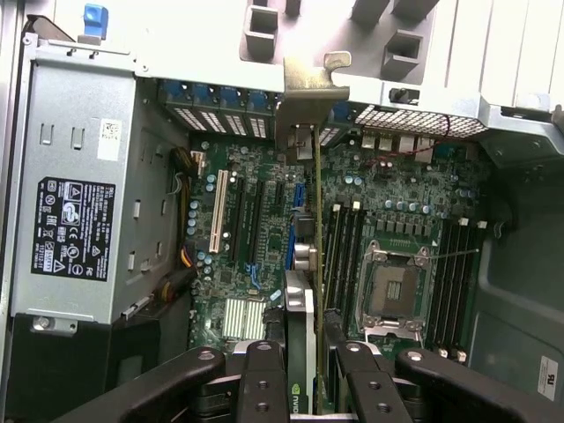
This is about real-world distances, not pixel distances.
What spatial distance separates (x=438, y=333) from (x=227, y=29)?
0.41 meters

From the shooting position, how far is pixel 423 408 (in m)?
0.10

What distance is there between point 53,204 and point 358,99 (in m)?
0.21

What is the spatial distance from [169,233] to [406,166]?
0.840 ft

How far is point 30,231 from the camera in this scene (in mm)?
225

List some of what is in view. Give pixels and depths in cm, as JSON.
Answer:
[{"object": "labelled power supply", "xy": [75, 185], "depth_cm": 22.4}, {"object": "gpu", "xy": [299, 326], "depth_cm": 13.7}]

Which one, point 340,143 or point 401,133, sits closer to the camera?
point 401,133

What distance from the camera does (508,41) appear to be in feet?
1.29

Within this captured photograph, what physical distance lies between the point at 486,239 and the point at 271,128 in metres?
0.26

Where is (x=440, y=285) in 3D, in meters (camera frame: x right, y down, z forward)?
(0.174, 0.076, 0.377)

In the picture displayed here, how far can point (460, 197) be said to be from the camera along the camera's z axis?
1.232ft

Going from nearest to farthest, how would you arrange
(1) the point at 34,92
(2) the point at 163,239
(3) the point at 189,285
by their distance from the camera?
1. (1) the point at 34,92
2. (2) the point at 163,239
3. (3) the point at 189,285

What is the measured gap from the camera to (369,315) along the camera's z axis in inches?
14.76

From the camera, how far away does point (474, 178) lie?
37.6cm

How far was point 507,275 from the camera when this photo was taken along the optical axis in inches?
13.41

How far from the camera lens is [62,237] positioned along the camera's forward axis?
225mm

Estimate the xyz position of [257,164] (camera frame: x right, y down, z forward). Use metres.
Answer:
(-0.025, -0.055, 0.370)

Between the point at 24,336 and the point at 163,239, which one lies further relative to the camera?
the point at 163,239
